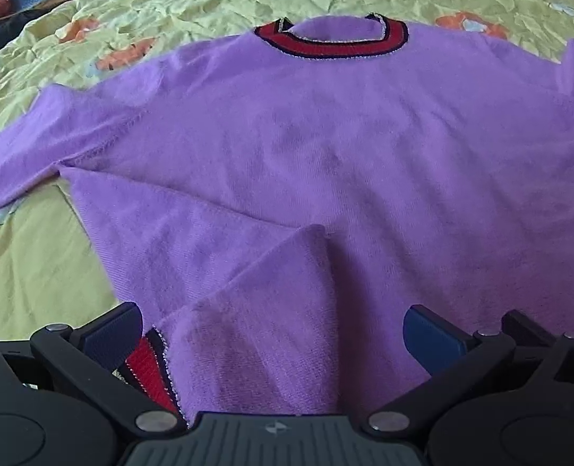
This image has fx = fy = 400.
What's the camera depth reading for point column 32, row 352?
approximately 8.0 centimetres
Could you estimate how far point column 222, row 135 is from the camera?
approximately 29.5 centimetres
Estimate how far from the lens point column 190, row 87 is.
approximately 34.5 centimetres
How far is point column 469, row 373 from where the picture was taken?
approximately 7.6 centimetres
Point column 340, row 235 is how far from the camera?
approximately 21.8 centimetres
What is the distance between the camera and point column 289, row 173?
approximately 25.9 centimetres
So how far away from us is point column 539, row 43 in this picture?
approximately 37.1 centimetres
